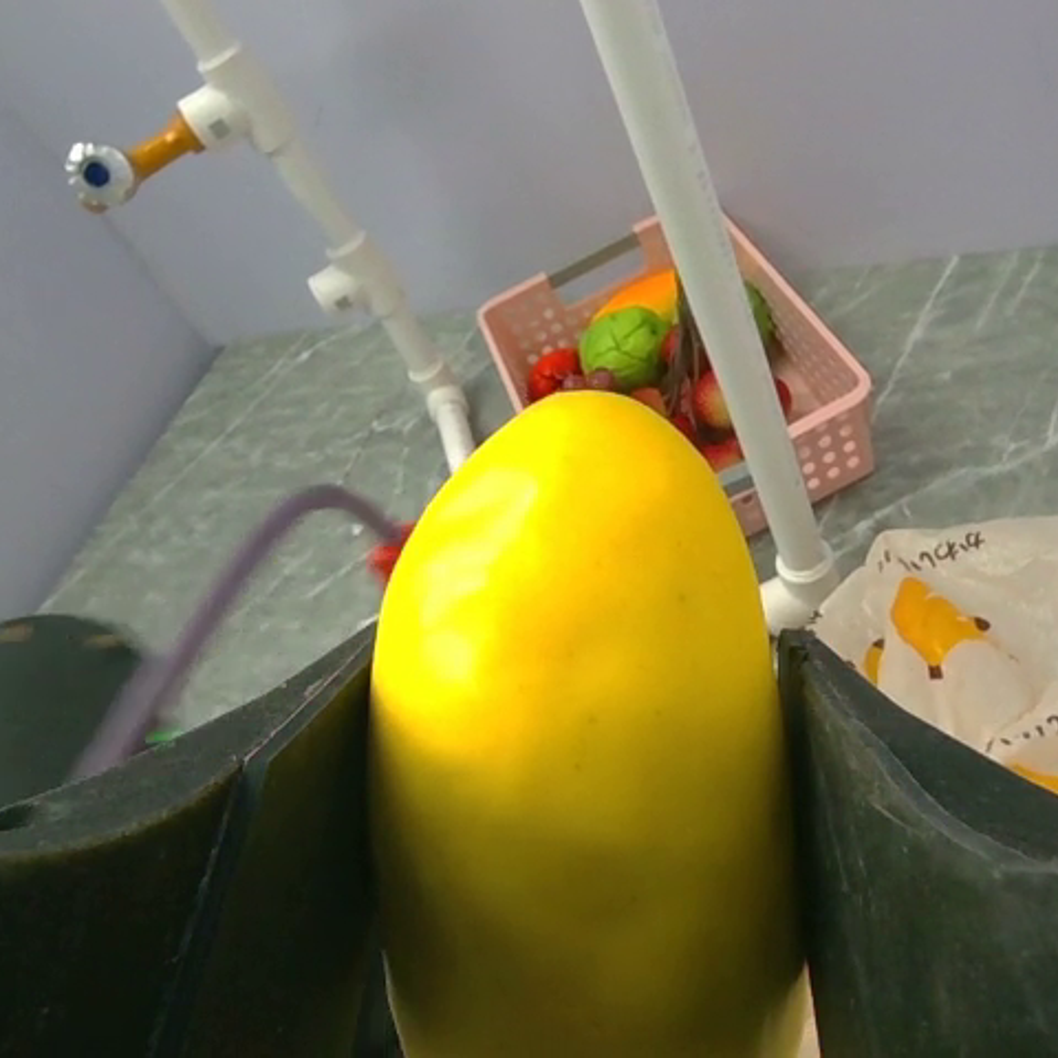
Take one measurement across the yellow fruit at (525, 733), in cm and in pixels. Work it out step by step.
Physical size: about 4.7 cm
Opposite edges: (372, 743), (779, 717)
Size in the image = sqrt((779 - 372)^2 + (743 - 717)^2) = 408 px
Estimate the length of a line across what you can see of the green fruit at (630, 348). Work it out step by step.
Physical size: about 6.0 cm
Opposite edges: (581, 340), (660, 353)
Size in the image = sqrt((660 - 581)^2 + (353 - 340)^2) = 80 px
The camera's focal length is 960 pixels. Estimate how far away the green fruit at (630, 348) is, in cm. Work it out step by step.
Distance = focal length * physical size / size in the image = 960 * 6.0 / 80 = 72.0 cm
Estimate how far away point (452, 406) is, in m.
0.800
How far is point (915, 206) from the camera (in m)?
0.727
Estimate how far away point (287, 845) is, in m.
0.091
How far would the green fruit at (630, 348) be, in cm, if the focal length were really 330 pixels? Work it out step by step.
Distance = focal length * physical size / size in the image = 330 * 6.0 / 80 = 24.8 cm
